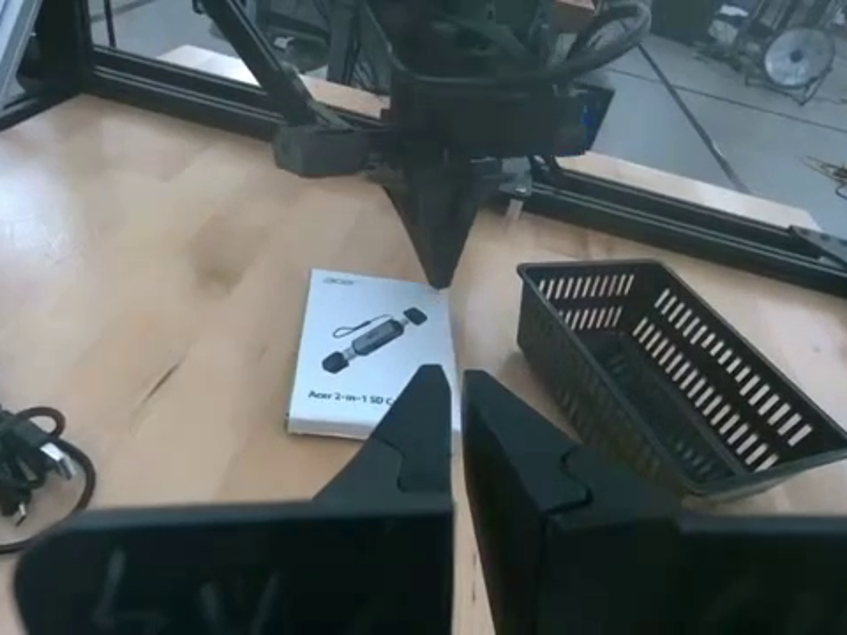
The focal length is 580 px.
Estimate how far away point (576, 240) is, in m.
0.488
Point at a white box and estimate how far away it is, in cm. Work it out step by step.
Position in the image: (366, 311)
Edge pixels: (299, 350), (453, 365)
Span in the image = √((453 - 299)² + (365 - 350)²) = 155 px
True span ≈ 8.3 cm
Distance = focal length · true span / span in the image = 580 · 8.3 / 155 = 31.1 cm
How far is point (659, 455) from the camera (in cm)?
25.1
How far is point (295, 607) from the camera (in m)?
0.037
